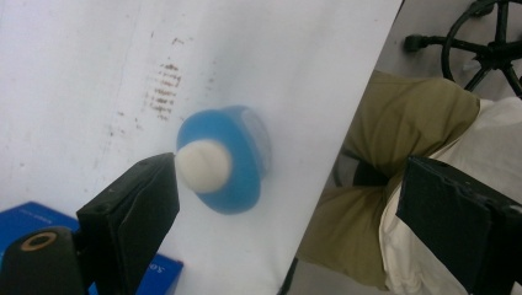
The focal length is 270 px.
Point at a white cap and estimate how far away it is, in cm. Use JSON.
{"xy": [203, 166], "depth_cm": 15.6}
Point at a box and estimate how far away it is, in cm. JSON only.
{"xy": [24, 215], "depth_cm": 35.5}
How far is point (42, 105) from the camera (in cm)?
36.7
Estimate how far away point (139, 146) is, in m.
0.363
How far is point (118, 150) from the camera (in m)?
0.367
